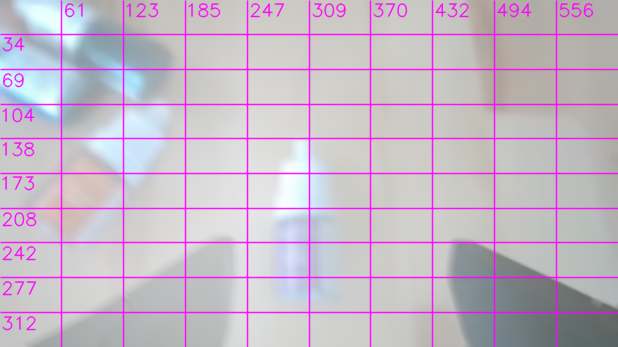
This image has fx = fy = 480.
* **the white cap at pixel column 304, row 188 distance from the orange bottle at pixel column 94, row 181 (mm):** 58
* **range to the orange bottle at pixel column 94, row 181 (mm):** 129
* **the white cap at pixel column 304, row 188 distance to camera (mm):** 141
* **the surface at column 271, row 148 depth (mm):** 161
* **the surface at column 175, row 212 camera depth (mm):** 149
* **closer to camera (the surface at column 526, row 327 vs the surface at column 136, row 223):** surface at column 526, row 327
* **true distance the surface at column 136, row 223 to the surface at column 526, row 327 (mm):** 113
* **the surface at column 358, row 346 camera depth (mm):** 149
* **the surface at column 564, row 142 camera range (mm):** 187
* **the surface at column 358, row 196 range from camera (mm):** 163
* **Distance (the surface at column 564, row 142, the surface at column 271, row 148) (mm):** 116
